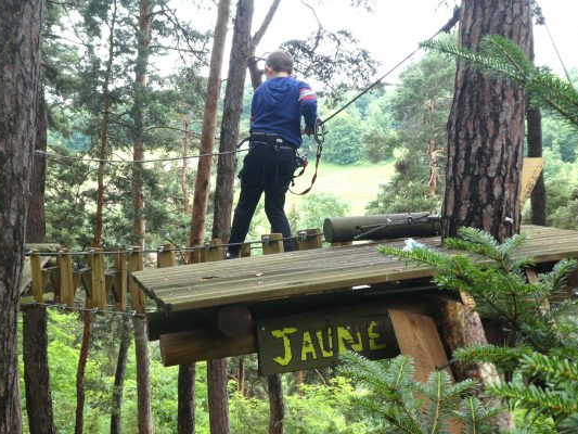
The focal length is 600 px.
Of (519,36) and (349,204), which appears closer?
(519,36)

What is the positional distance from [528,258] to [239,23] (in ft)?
21.1

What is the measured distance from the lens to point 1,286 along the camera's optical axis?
2928 millimetres

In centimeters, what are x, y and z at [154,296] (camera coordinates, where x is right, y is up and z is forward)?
(-57, -34, 255)

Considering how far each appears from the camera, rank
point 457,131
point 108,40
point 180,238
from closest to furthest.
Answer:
point 457,131
point 108,40
point 180,238

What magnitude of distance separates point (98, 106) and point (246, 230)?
6958mm

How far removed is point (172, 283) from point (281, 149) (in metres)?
2.10

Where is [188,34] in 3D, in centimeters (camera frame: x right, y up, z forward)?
(-192, 348, 1153)

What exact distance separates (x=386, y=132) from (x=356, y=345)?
16118 millimetres

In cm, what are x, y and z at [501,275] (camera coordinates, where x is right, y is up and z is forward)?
(42, -12, 120)

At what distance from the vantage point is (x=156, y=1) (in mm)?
11111

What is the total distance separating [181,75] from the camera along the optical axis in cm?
1331

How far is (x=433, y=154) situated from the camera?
16820mm

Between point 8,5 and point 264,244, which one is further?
point 264,244

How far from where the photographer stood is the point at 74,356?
11941 mm

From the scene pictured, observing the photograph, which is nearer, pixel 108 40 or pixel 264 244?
pixel 264 244

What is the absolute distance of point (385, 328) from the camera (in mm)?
2939

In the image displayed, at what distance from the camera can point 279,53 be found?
15.7ft

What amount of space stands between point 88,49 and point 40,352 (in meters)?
5.64

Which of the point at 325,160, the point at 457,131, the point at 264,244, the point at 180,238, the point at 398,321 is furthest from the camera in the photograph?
the point at 325,160

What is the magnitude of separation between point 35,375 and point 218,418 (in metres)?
2.67

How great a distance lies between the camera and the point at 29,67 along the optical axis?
3005 millimetres

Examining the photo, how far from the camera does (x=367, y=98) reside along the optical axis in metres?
54.4
